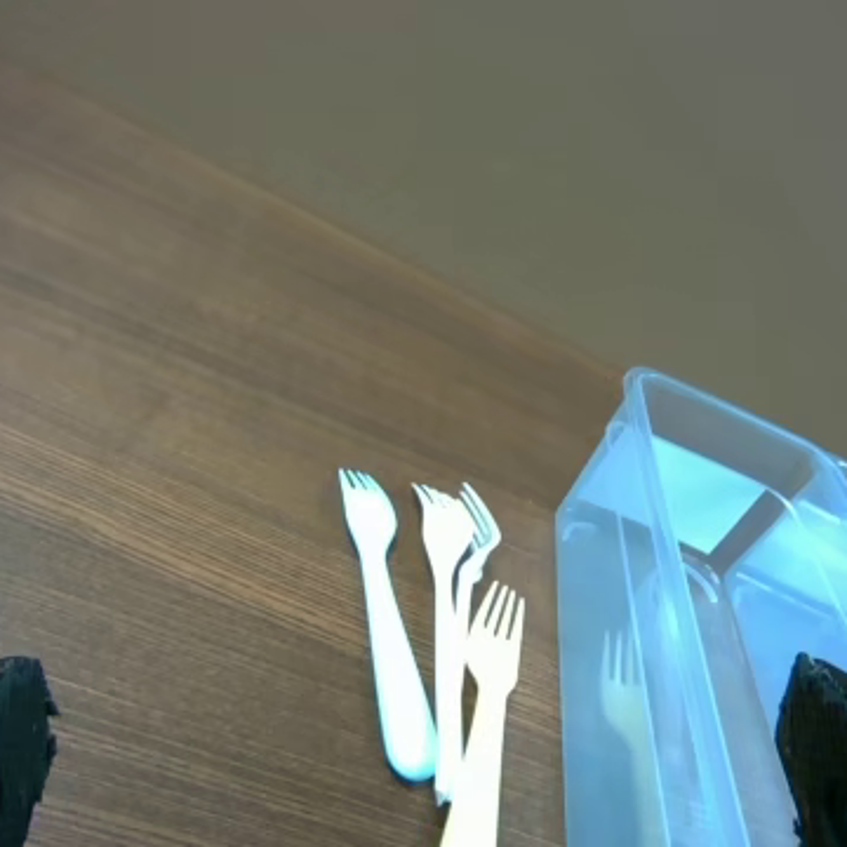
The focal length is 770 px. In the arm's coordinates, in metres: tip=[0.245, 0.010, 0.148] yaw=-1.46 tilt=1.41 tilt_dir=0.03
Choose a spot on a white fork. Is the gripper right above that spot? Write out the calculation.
White fork: at (445, 516)
Where the gripper would land: below the picture
Gap right in the picture ≈ 0.091 m
Gap up in the picture ≈ 0.217 m
Picture right, in the arm's axes = (cos(yaw), sin(yaw)) = (cos(-1.46), sin(-1.46)) = (0.111, -0.994)
Picture up, in the arm's axes = (-sin(yaw), cos(yaw)) = (0.994, 0.111)
Move = gap right · picture right + gap up · picture up = 0.091 · (0.111, -0.994) + 0.217 · (0.994, 0.111) = (0.226, -0.066) m
Target = tip + move = (0.245, 0.010) + (0.226, -0.066) = (0.471, -0.056) m
Distance to move = √(0.226² + (-0.066)²) = 0.235 m
Lined up (within 0.02 m)? 0.235 ≥ 0.02, so no
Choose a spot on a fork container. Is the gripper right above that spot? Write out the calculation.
Fork container: at (749, 556)
Where the gripper would land: below the picture
Gap right in the picture ≈ 0.297 m
Gap up in the picture ≈ 0.272 m
Picture right, in the arm's axes = (cos(yaw), sin(yaw)) = (cos(-1.46), sin(-1.46)) = (0.111, -0.994)
Picture up, in the arm's axes = (-sin(yaw), cos(yaw)) = (0.994, 0.111)
Move = gap right · picture right + gap up · picture up = 0.297 · (0.111, -0.994) + 0.272 · (0.994, 0.111) = (0.303, -0.265) m
Target = tip + move = (0.245, 0.010) + (0.303, -0.265) = (0.548, -0.255) m
Distance to move = √(0.303² + (-0.265)²) = 0.403 m
Lined up (within 0.02 m)? 0.403 ≥ 0.02, so no
